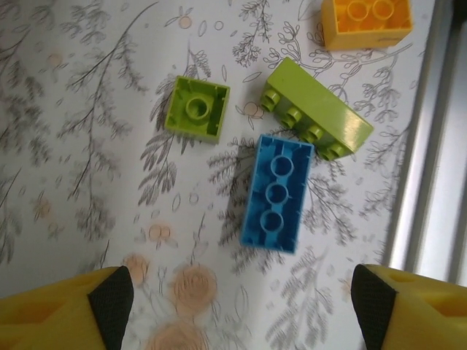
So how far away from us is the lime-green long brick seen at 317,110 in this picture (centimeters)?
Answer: I'd estimate 15.6 centimeters.
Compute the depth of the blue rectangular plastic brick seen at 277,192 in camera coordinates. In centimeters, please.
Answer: Looks like 16.5 centimeters.
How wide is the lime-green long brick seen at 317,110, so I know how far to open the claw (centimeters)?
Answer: About 3.3 centimeters, judging by the image.
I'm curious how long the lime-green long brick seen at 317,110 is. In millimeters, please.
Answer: Looks like 63 millimeters.
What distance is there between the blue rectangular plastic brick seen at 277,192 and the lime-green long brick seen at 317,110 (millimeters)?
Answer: ~51 millimeters
